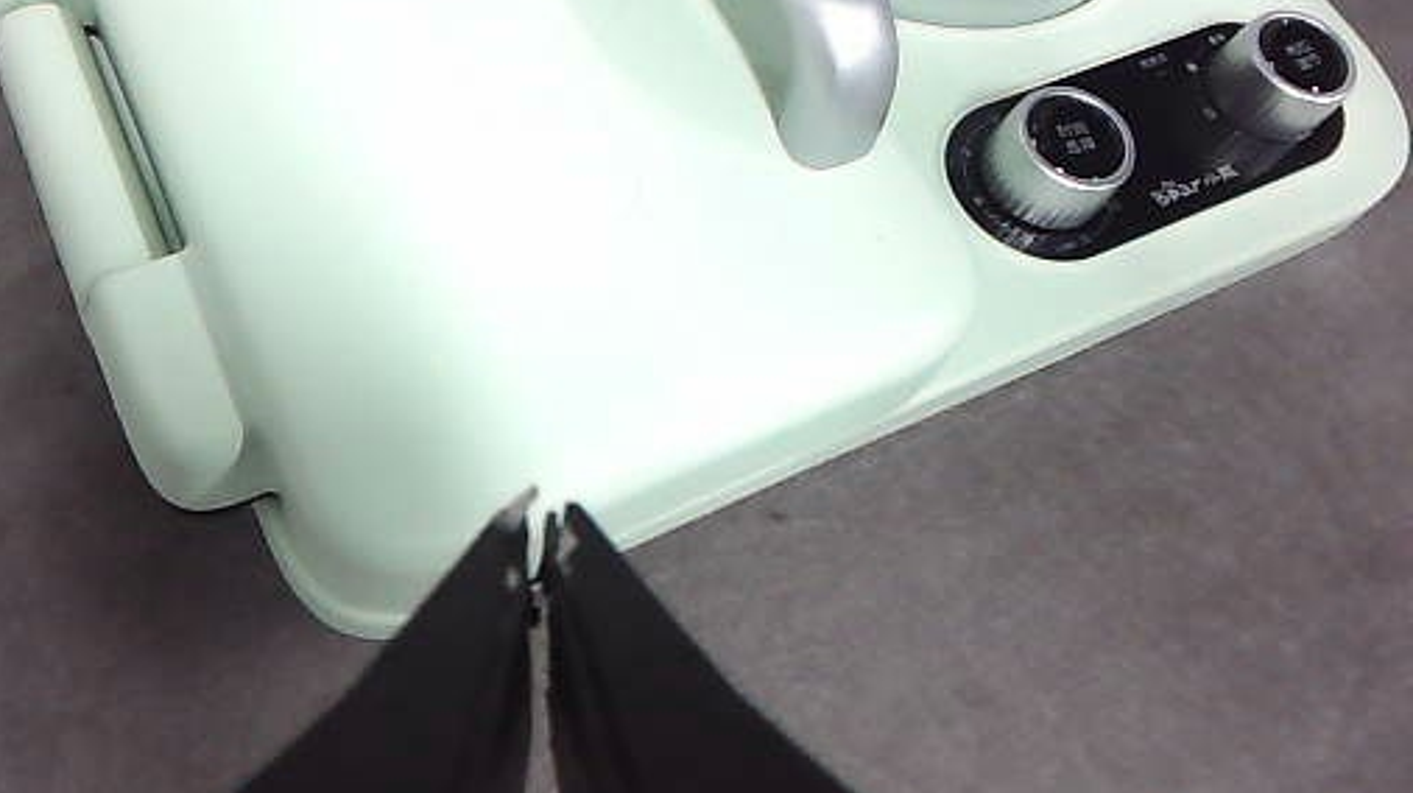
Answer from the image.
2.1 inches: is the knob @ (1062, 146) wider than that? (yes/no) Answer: No.
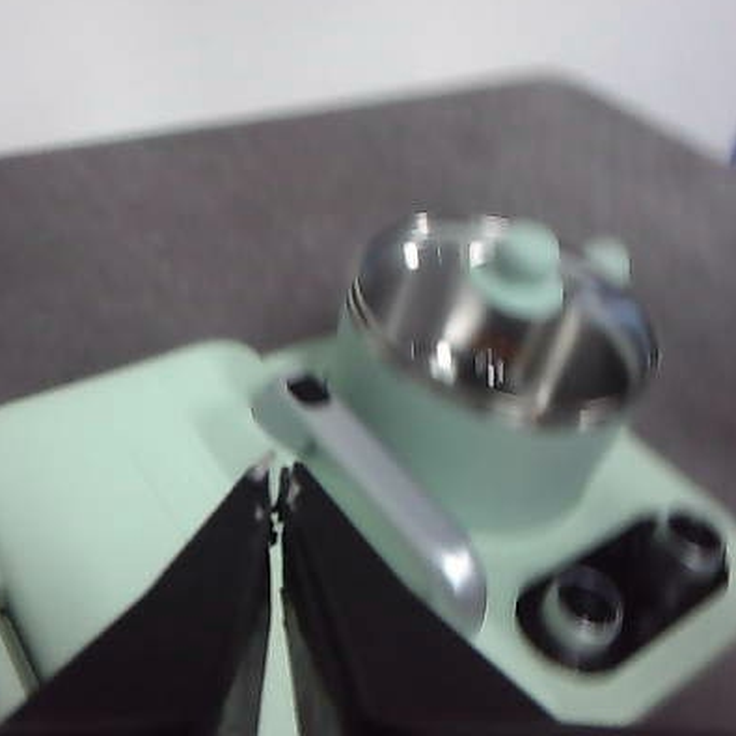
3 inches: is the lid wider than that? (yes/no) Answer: Yes.
